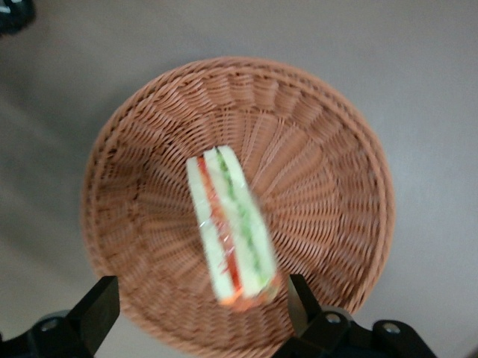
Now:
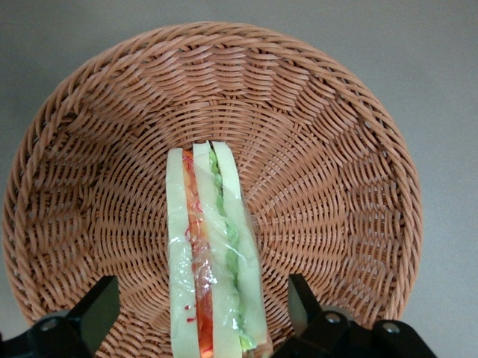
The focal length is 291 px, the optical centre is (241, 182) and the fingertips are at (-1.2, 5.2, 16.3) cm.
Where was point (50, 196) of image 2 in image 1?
[109, 211]
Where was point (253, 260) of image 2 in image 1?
[259, 227]
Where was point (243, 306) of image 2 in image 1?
[258, 256]
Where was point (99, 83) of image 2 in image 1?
[128, 124]
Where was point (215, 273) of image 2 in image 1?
[235, 239]
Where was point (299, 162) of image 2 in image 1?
[289, 148]
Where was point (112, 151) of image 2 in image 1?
[145, 169]
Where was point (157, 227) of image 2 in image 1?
[190, 219]
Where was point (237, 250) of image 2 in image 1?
[248, 221]
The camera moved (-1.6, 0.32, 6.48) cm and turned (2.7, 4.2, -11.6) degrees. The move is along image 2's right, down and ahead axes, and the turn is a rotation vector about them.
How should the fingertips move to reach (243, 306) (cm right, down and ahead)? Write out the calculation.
In image 1: (258, 256)
Lens distortion: small
Without the rotation = (258, 256) rotated by (-2.7, -4.2, 11.6) degrees = (220, 271)
Parallax in y = 271 - 306 = -35 px
Pixels from centre = 271 - 182 = 89 px
Depth = (focal length * move down - pixels from centre * move ahead) / parallax = (291 * 0.32 - 89 * 6.48) / (-35) = (93.12 - 576.72) / (-35) = -483.6 / (-35) = 13.8 cm
Right of the camera = (x - centre x) * depth / focal length = (243 - 241) * 13.8 / 291 = 0.1 cm
Down from the camera = (y - centre y) * depth / focal length = (306 - 182) * 13.8 / 291 = 5.9 cm
From the fingertips = (right, down, depth) - fingertips = (0.1, 5.9, 13.8) - (-1.2, 5.2, 16.3) = (1.3, 0.7, -2.5) cm
Between the fingers? maybe
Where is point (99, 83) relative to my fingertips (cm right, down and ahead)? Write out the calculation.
In image 1: (128, 124)
Lens distortion: small
Without the rotation = (128, 124) rotated by (-2.7, -4.2, 11.6) degrees = (117, 112)
Parallax in y = 112 - 83 = 29 px
Pixels from centre = 112 - 182 = -70 px
Depth = (focal length * move down - pixels from centre * move ahead) / parallax = (291 * 0.32 - (-70) * 6.48) / 29 = (93.12 - (-453.6)) / 29 = 546.72 / 29 = 18.9 cm
Right of the camera = (x - centre x) * depth / focal length = (99 - 241) * 18.9 / 291 = -9.2 cm
Down from the camera = (y - centre y) * depth / focal length = (83 - 182) * 18.9 / 291 = -6.4 cm
From the fingertips = (right, down, depth) - fingertips = (-9.2, -6.4, 18.9) - (-1.2, 5.2, 16.3) = (-8.0, -11.6, 2.6) cm
Between the fingers? no
